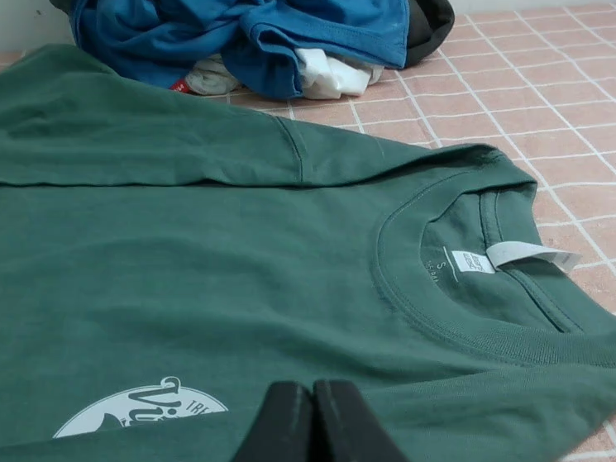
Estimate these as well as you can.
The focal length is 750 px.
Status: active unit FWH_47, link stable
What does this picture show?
A green T-shirt lies partly folded on a tiled surface, with a pile of blue, white and black fabric behind it and a dark gripper at the bottom edge.
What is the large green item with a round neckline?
A T-shirt
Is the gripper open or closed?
The gripper looks closed.
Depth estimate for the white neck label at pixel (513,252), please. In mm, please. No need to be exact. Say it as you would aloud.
three hundred ninety-seven millimetres
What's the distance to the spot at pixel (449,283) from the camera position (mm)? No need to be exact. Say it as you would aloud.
three hundred eighty millimetres
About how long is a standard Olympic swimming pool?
50 metres
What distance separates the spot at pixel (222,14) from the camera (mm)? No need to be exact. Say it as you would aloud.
five hundred fifty-nine millimetres
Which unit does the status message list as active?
The active unit is FWH_47.
